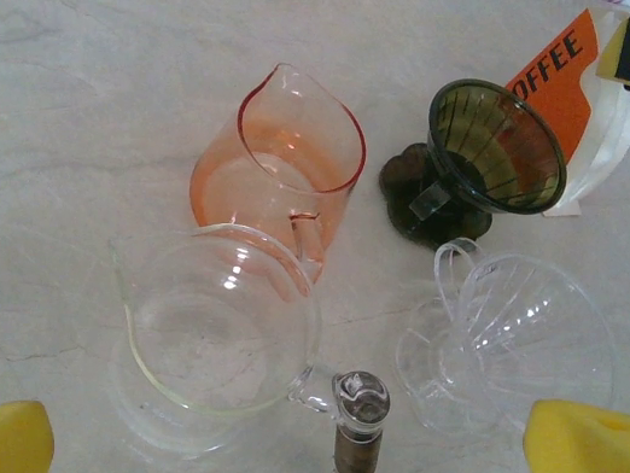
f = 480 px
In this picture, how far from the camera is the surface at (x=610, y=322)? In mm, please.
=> 404 millimeters
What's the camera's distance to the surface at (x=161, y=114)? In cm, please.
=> 33 centimeters
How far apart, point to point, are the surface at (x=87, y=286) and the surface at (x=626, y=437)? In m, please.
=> 0.26 meters
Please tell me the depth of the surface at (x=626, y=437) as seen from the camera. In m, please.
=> 0.08 meters
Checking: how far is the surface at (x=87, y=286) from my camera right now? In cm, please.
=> 27 centimeters
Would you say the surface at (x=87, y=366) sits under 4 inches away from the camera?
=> nope
